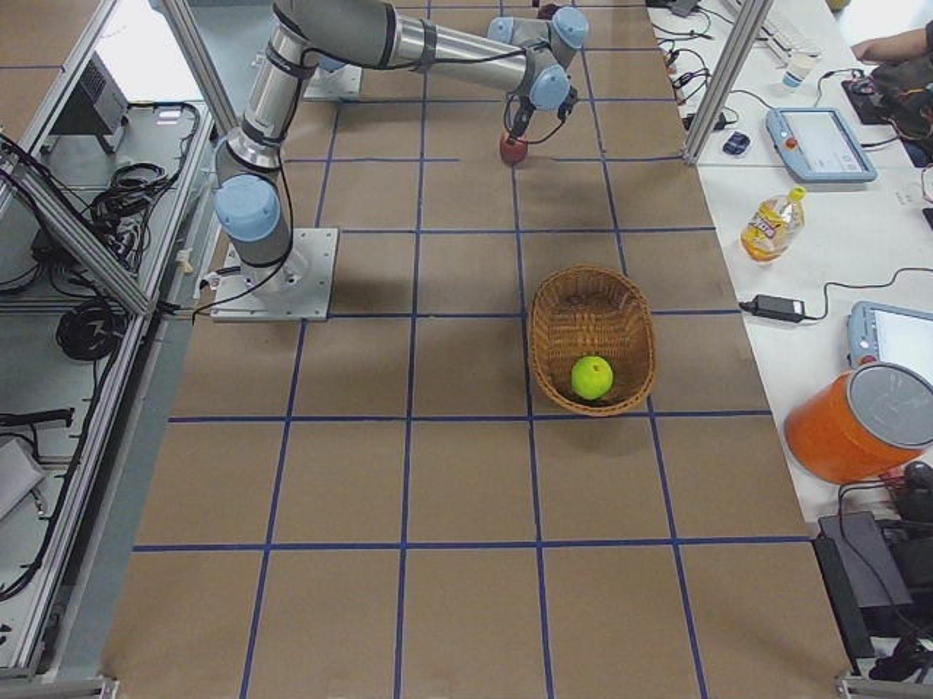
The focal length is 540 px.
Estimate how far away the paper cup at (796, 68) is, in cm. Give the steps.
True span ≈ 10.2 cm
Edge pixels: (789, 84), (804, 53)
Apparent span = √((804 − 789)² + (84 − 53)²) = 34 px
Distance = focal length × true span ÷ apparent span = 540 × 10.2 ÷ 34 = 162.0 cm
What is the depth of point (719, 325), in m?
1.158
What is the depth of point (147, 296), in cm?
200.9
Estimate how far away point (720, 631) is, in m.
0.874
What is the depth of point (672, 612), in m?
0.889
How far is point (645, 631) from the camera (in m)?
0.876
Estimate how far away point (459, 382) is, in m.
1.102
